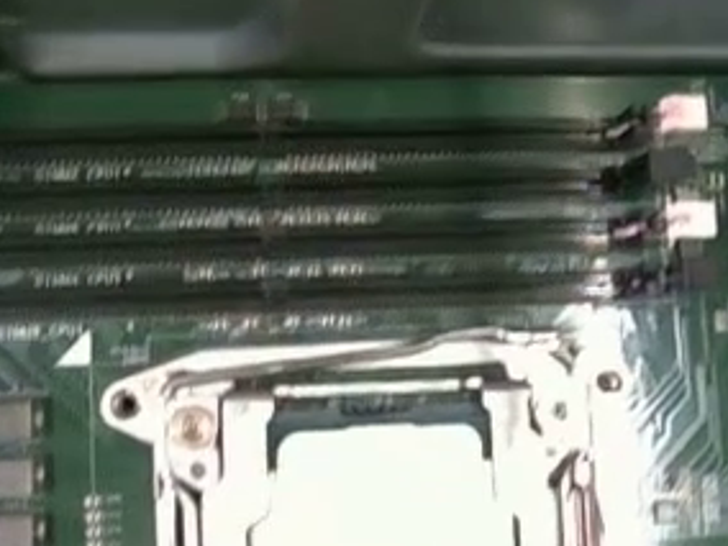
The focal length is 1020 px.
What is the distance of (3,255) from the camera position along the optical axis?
190mm

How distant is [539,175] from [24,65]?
10.3 cm

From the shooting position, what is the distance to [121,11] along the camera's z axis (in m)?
0.180

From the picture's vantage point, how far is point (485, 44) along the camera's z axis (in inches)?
7.81

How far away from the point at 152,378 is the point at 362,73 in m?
0.073

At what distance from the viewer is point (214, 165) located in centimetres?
19.8

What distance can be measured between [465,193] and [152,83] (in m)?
0.065

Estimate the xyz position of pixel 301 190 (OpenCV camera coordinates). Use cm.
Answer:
(-1.2, -1.6, 19.9)

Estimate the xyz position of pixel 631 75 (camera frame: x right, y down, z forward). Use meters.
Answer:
(0.055, -0.040, 0.210)

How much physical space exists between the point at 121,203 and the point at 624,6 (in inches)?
3.92

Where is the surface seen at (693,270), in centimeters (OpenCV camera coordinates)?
(6.1, 0.0, 18.9)

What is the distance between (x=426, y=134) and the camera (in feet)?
0.667

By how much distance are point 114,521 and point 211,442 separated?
0.024 meters

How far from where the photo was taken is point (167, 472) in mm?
185

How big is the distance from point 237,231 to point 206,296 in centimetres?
1.4

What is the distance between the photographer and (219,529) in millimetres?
184

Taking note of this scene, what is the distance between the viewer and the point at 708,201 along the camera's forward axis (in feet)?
0.628

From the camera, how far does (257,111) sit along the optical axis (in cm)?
20.1
